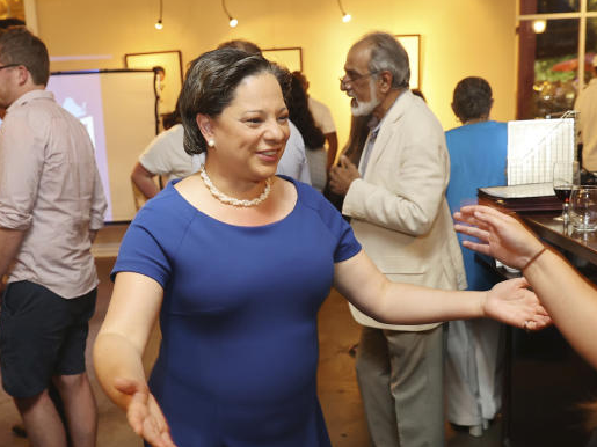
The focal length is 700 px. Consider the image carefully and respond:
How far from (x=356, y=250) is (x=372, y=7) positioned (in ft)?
24.3

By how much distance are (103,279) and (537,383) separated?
524 cm

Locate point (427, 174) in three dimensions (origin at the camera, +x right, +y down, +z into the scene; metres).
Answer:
(0.46, -0.17, 2.50)

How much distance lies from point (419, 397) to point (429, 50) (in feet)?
22.0

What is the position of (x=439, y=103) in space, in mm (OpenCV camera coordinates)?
(1757, -1493, 8777)

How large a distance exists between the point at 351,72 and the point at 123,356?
170 centimetres

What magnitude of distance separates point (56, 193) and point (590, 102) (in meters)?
5.29

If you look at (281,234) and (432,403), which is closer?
(281,234)

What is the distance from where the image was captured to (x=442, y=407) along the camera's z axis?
2.70 m

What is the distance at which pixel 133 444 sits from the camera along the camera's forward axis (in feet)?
11.6

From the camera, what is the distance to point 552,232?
2586 mm

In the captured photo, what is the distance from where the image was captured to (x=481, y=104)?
367 centimetres

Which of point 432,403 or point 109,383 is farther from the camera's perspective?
point 432,403

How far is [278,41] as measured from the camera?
8.74 meters

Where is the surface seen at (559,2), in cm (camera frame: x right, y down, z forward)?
(317, -268, 864)

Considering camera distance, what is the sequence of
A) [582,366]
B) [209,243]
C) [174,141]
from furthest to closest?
[174,141]
[582,366]
[209,243]

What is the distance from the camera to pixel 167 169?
11.1 feet

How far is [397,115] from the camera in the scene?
8.54 ft

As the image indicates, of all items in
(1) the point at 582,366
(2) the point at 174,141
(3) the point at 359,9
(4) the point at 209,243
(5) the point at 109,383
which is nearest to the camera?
(5) the point at 109,383

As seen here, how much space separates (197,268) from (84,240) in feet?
4.86

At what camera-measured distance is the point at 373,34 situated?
2665mm

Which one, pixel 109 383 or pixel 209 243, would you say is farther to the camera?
pixel 209 243

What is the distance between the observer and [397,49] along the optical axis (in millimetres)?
2632
